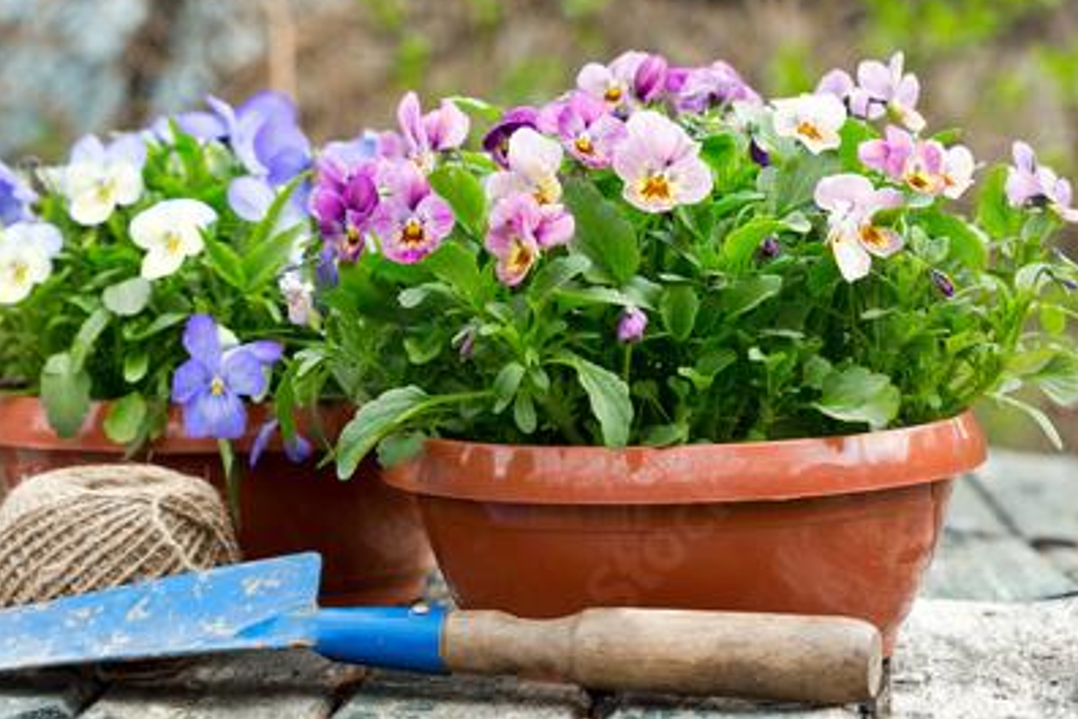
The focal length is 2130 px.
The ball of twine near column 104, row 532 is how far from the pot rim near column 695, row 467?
Roughly 200 mm
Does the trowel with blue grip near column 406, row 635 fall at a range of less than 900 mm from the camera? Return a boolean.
True
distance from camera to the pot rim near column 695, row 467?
Roughly 660 mm
